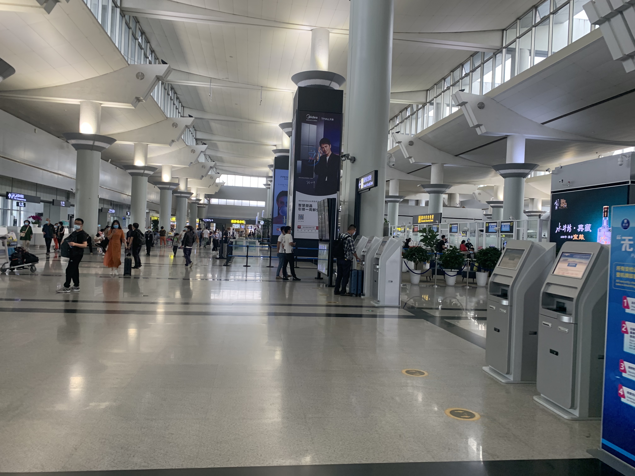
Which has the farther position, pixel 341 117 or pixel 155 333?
pixel 341 117

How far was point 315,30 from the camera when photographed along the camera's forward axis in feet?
63.7

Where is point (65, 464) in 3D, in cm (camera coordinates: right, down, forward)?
(-141, 126, 252)

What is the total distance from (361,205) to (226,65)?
1593 centimetres

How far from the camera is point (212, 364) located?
454 centimetres

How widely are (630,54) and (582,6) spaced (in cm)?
636

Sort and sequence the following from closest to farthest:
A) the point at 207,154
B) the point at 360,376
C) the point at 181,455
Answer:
the point at 181,455, the point at 360,376, the point at 207,154

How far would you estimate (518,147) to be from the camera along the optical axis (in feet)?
68.6

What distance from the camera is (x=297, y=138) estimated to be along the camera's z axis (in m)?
15.0

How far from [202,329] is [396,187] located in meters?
34.5

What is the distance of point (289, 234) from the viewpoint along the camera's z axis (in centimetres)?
1320

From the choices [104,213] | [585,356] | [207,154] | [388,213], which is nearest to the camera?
[585,356]

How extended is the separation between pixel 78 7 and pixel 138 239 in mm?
7104

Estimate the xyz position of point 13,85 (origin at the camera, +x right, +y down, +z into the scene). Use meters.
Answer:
(-11.85, -5.94, 17.66)

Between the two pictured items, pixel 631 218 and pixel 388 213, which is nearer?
pixel 631 218

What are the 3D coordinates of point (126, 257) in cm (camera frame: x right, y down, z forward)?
(-524, 53, 1241)

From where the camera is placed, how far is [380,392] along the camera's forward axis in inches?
154

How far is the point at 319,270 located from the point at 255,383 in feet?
31.4

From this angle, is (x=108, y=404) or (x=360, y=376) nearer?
(x=108, y=404)

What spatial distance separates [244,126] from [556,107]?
87.8ft

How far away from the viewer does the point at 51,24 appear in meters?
13.8

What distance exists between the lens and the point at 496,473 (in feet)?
8.61

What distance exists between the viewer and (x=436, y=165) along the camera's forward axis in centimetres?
2983
